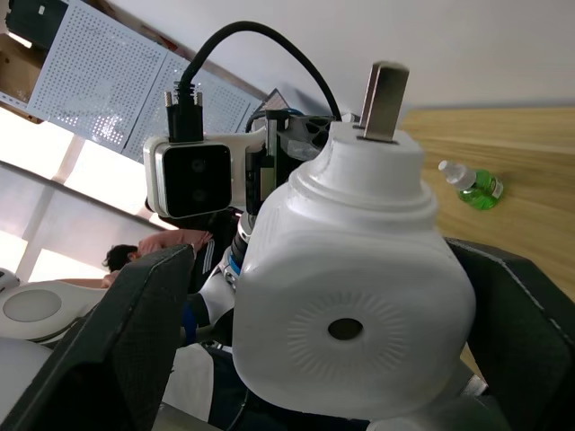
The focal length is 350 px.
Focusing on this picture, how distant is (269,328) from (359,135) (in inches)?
1.97

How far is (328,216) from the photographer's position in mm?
76

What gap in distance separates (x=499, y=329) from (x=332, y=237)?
1.60 inches

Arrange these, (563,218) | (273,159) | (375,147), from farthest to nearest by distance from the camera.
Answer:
1. (563,218)
2. (273,159)
3. (375,147)

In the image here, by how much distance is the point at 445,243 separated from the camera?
0.082m

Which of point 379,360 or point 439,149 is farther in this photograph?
point 439,149

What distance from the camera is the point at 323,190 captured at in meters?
0.078

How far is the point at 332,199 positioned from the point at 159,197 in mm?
143

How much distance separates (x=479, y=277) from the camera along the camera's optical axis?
83 millimetres

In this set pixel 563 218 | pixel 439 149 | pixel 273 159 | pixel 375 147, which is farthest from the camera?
pixel 439 149

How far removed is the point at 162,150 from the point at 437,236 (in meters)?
0.150

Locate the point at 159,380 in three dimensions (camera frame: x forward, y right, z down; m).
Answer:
(0.077, -0.028, 0.037)

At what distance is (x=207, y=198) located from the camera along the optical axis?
20.3cm

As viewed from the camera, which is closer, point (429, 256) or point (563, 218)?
point (429, 256)

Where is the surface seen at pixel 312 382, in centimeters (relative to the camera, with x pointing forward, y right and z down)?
(9.1, 0.7, 4.4)

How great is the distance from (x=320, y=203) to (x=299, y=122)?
12.5 cm

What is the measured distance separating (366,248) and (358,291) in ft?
0.034

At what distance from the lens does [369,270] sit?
73 mm

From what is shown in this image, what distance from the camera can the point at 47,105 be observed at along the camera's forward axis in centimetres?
132.8

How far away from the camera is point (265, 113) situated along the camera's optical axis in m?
0.201

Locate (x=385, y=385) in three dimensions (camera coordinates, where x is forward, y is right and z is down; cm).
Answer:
(8.8, 2.6, 4.3)

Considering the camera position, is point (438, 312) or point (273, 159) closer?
point (438, 312)

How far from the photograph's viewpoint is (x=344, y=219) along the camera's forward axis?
7.5 cm
